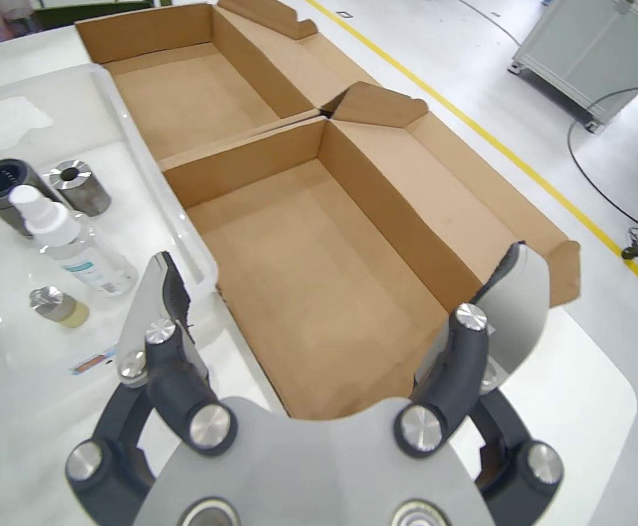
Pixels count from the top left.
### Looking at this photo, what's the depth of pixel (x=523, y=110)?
75.2 in

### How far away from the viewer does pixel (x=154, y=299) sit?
3.8 in

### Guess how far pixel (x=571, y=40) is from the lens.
70.9 in

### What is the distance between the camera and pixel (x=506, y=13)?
127.4 in

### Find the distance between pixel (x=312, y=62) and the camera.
20.2 in

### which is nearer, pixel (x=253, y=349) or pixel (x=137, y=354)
pixel (x=137, y=354)

